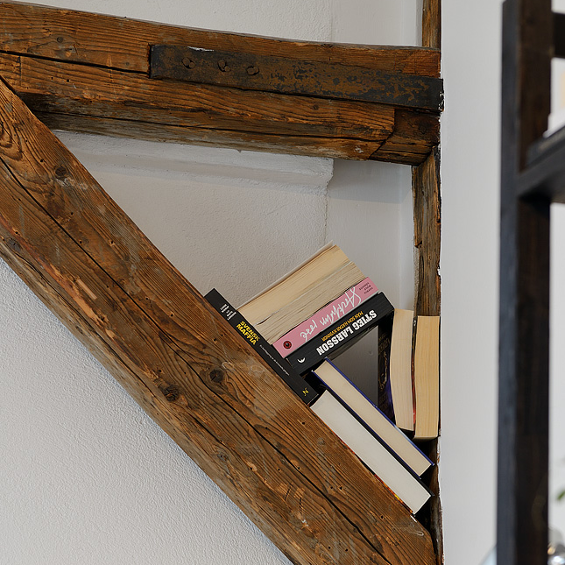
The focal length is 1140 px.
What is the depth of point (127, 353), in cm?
168.5
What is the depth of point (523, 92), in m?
1.084
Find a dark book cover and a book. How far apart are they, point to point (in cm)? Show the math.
Dark book cover: at (263, 348), depth ~ 178.1 cm
Book: at (301, 293), depth ~ 180.8 cm
Difference across the image ~ 10.7 cm
Depth difference = 180.8 - 178.1 = 2.7 cm
Total distance = sqrt(difference across the image**2 + depth difference**2) = sqrt(10.7**2 + 2.7**2) = 11.0 cm
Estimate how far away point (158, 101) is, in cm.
175.9
